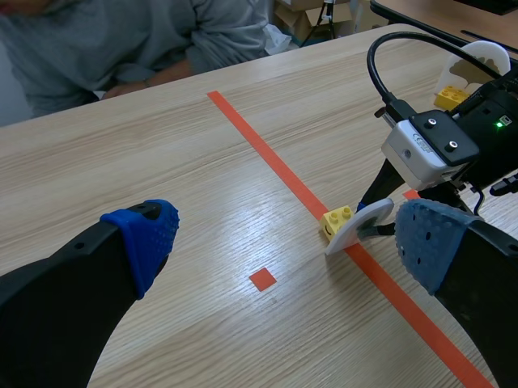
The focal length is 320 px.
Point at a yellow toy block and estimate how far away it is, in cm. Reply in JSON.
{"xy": [333, 220], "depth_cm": 33.4}
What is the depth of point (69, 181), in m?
0.388
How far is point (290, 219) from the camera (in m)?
0.360
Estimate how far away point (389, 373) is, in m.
0.261
